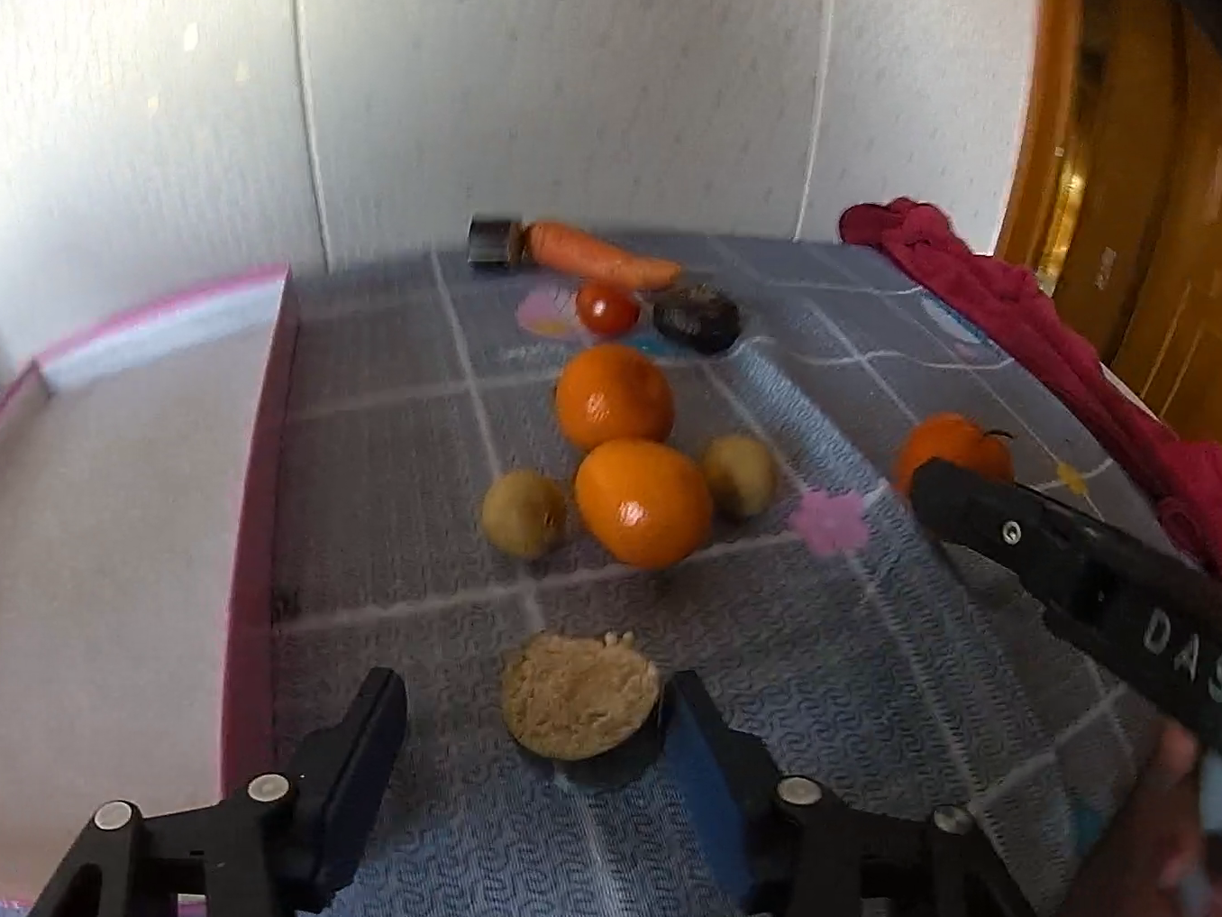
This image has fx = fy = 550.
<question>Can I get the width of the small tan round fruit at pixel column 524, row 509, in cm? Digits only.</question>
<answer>2</answer>
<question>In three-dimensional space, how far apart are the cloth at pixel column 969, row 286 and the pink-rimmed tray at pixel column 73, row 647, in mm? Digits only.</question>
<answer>596</answer>
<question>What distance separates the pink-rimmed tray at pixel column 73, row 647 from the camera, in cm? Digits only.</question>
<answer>13</answer>
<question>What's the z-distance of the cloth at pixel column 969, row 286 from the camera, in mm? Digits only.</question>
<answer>316</answer>
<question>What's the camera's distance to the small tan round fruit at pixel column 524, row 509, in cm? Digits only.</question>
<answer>15</answer>
